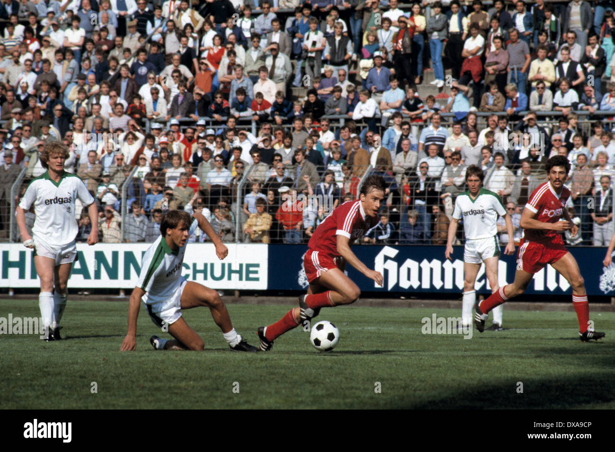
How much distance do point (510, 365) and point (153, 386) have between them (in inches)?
135

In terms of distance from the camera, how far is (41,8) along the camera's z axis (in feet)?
90.5

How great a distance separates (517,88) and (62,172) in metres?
13.1

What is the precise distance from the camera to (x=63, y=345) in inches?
352

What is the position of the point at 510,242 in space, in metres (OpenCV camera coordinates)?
(3.03, 0.25, 11.60)

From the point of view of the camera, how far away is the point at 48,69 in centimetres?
2434

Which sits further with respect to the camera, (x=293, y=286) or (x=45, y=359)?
(x=293, y=286)

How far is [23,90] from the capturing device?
24250 millimetres

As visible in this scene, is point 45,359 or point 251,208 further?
point 251,208

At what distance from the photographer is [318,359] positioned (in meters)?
7.52

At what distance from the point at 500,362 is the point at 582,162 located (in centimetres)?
990

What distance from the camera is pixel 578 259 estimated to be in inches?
646

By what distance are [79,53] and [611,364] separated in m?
21.8

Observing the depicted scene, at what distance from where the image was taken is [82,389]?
19.0 feet

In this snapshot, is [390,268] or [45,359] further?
[390,268]

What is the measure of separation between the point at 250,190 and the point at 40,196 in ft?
28.8

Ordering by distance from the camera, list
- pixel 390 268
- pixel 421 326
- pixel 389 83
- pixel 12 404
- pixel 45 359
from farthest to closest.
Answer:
pixel 389 83 > pixel 390 268 > pixel 421 326 > pixel 45 359 > pixel 12 404

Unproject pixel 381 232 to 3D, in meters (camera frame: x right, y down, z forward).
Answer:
(1.70, 0.15, 17.80)

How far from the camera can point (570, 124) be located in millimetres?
17719

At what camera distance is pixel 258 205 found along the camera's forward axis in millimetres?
18188

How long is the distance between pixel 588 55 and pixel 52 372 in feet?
55.0

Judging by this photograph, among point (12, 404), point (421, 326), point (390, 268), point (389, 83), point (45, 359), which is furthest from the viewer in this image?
point (389, 83)

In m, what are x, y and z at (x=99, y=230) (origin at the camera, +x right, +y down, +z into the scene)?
(-5.47, 0.11, 20.36)
